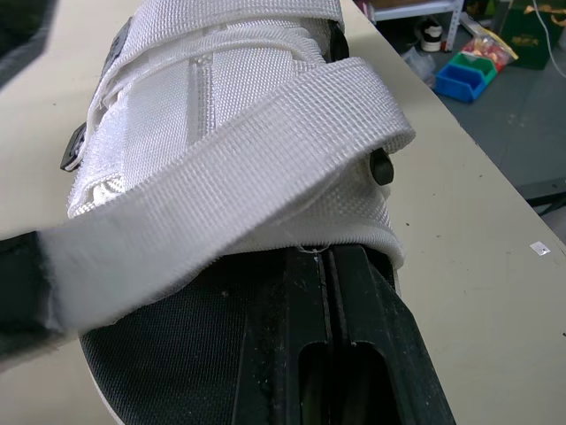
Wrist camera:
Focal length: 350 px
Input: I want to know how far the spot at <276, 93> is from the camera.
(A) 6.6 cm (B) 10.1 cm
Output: (A) 6.6 cm
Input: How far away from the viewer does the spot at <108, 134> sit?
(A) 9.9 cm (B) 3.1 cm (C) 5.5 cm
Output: (A) 9.9 cm
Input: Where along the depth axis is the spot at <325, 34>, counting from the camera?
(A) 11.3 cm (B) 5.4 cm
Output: (A) 11.3 cm
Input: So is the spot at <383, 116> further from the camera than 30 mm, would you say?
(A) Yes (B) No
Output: (A) Yes
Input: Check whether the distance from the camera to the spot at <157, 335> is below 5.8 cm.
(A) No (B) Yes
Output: (A) No
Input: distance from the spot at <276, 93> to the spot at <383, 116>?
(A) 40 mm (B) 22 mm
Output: (B) 22 mm
